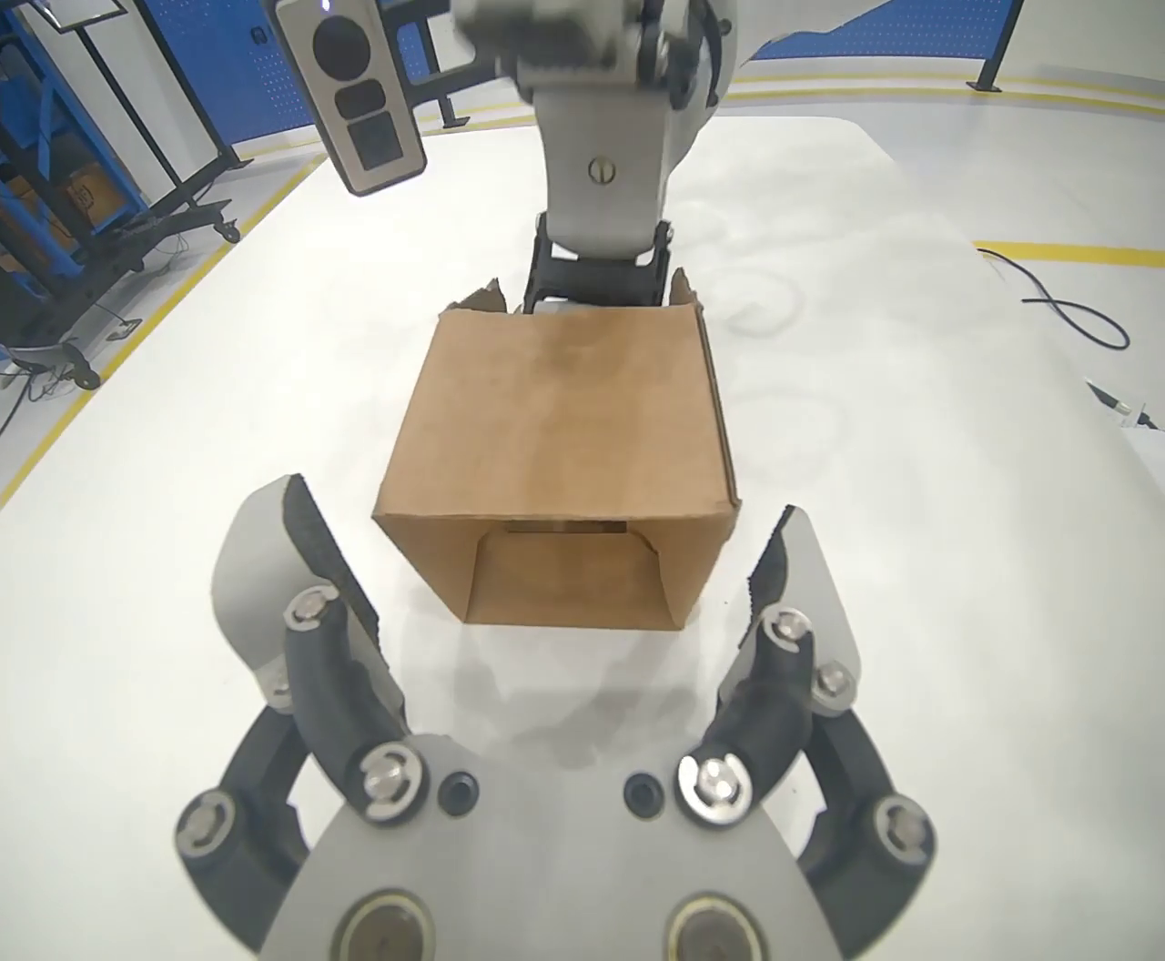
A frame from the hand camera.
<question>Not the length, the width: how wide is the cardboard at x=560, y=481 in cm? Roughly is fine. Tell me briefly.</question>
<answer>A grasp on the cardboard at x=560, y=481 requires a jaw opening of about 8 cm.</answer>
